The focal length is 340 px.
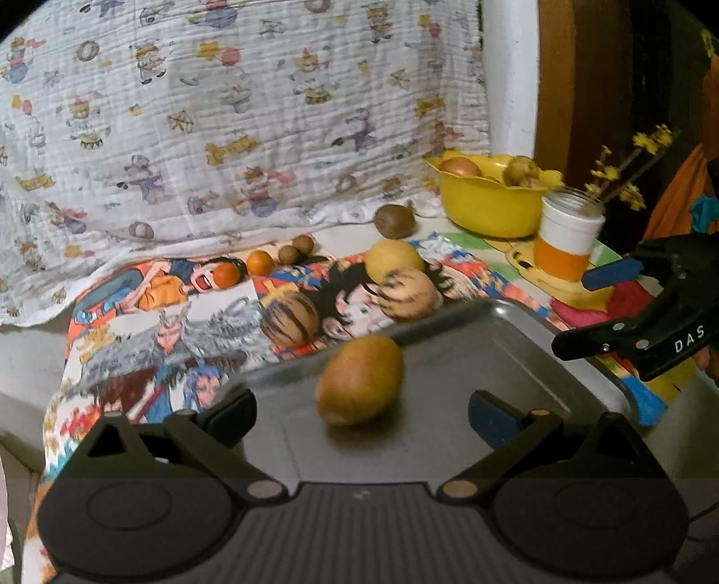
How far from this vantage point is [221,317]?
341 mm

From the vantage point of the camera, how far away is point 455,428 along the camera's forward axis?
226 mm

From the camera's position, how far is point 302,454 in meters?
0.214

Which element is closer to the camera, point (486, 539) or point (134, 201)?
point (486, 539)

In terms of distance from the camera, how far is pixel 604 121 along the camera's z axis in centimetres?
41.8

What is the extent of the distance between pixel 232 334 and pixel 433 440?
0.220 m

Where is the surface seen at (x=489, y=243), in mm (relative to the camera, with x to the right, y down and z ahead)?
(189, -102, 466)

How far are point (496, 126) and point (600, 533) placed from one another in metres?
0.666

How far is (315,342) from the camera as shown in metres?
0.311

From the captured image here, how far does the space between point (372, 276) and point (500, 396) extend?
18.2 cm

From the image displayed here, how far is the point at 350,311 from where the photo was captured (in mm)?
349

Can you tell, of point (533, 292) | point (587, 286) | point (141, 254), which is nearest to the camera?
point (587, 286)

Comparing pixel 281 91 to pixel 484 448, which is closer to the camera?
pixel 484 448

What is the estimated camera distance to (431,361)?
0.925 feet

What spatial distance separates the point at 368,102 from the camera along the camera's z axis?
1.360ft

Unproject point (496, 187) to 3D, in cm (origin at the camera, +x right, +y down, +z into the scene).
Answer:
(17.1, -15.9, 38.2)

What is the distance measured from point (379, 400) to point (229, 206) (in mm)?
345

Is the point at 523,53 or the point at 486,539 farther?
the point at 523,53

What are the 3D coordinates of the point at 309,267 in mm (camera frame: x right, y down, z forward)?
(-67, -55, 413)

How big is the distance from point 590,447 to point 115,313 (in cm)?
46.3

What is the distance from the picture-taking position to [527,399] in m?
0.238

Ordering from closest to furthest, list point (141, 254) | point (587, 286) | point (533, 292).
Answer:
point (587, 286)
point (533, 292)
point (141, 254)

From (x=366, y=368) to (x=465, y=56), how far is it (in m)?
0.530
